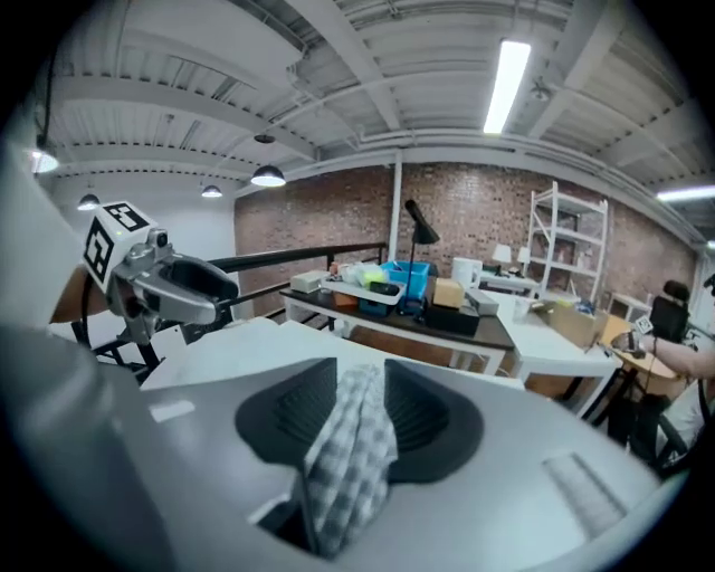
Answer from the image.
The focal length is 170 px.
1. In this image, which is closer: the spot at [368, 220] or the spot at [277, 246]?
The spot at [368, 220].
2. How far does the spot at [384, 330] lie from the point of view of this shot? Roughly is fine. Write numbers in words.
Seventy-two centimetres.
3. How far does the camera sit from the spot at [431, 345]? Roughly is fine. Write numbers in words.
One hundred sixty-seven centimetres.
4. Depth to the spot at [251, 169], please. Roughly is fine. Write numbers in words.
Three hundred sixty-two centimetres.
